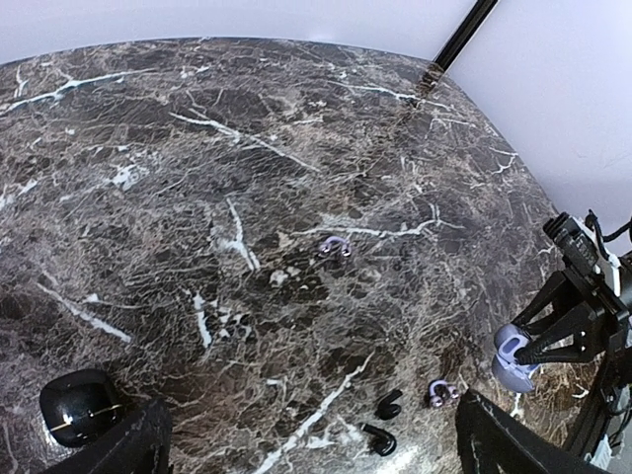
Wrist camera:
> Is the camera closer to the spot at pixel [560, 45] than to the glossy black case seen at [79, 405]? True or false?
False.
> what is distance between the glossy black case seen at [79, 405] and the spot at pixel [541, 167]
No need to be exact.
0.85 meters.
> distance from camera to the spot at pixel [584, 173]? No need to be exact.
0.54 meters.
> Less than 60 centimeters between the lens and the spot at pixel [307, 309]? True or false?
True.
